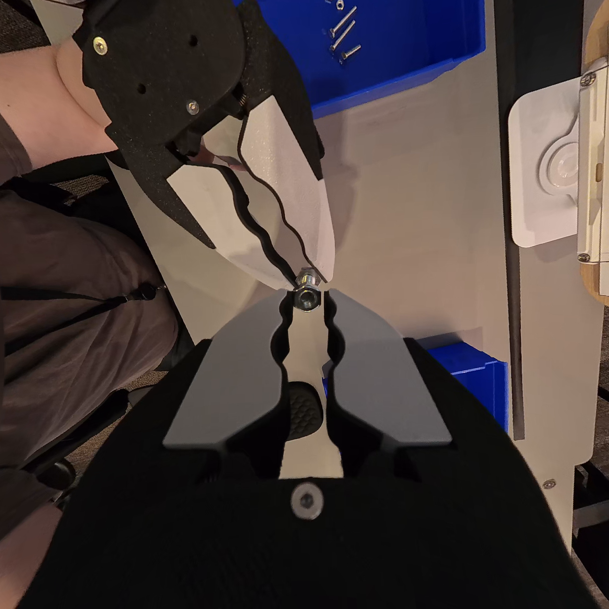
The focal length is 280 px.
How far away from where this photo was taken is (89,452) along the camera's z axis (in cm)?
148.7

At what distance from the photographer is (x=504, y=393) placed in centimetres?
44.4

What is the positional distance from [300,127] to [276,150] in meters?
0.015

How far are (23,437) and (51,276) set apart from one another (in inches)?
7.80

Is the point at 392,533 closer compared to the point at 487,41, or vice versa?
the point at 392,533

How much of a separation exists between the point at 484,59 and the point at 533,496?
21.45 inches

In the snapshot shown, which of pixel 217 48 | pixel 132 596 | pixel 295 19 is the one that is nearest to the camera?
pixel 132 596

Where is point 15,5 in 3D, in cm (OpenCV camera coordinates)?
(-71.0, -73.7, 71.3)

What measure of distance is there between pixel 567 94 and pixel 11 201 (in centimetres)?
77.1

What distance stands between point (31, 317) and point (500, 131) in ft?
2.273

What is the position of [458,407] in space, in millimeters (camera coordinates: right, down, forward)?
(40, 27, 71)

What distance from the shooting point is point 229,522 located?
4.7cm

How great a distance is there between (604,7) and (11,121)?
1.960 feet

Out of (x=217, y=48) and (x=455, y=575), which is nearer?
(x=455, y=575)

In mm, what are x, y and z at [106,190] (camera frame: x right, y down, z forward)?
(-407, -235, 587)

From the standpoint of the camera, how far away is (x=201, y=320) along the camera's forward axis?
0.502 meters

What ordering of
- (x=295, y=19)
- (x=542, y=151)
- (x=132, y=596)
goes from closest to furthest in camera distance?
(x=132, y=596) → (x=295, y=19) → (x=542, y=151)

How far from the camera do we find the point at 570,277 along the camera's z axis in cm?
48.6

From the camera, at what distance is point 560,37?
0.376 meters

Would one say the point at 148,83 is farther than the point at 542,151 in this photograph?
No

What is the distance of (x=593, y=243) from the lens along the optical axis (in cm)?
32.3

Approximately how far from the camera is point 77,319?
0.400 metres

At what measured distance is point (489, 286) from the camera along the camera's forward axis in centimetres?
49.0
